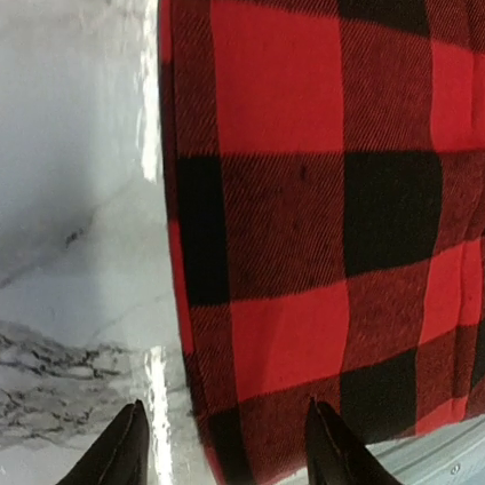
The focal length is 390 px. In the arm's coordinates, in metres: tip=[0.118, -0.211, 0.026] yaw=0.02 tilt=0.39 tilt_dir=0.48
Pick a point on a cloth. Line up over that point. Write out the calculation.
Cloth: at (372, 96)
Going straight down, the gripper lands at: (206, 384)
Gap right in the image ≈ 0.055 m
Gap up in the image ≈ 0.083 m
Image right, in the arm's axes = (cos(yaw), sin(yaw)) = (cos(0.02), sin(0.02)) = (1.000, 0.020)
Image up, in the arm's axes = (-sin(yaw), cos(yaw)) = (-0.020, 1.000)
Move = gap right × image right + gap up × image up = 0.055 × (1.000, 0.020) + 0.083 × (-0.020, 1.000) = (0.053, 0.084) m
Target = tip + move = (0.118, -0.211) + (0.053, 0.084) = (0.171, -0.127) m
Length of the move = √(0.053² + 0.084²) = 0.099 m
Lined up before the move (within 0.02 m)? 0.099 ≥ 0.02, so no
